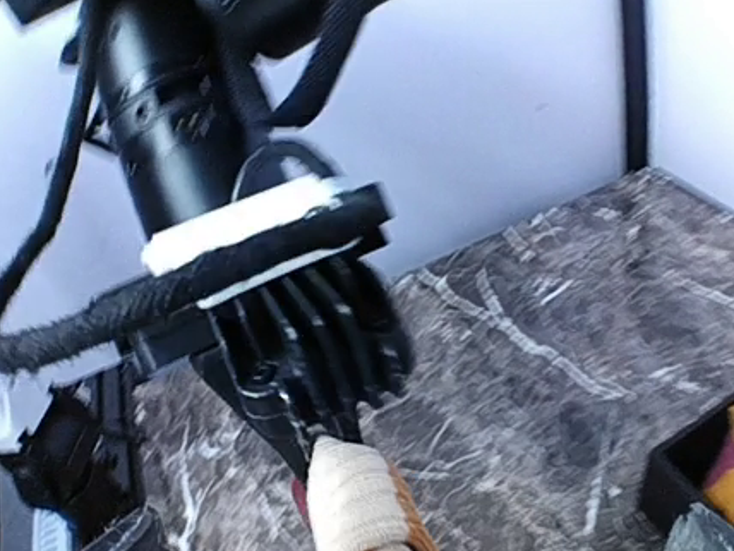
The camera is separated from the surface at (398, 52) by 0.59 m.
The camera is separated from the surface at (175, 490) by 0.50 m.
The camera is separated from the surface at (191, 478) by 0.51 m.
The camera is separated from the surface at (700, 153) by 0.65 m.
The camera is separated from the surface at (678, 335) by 0.50 m.
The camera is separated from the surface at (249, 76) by 0.19 m.
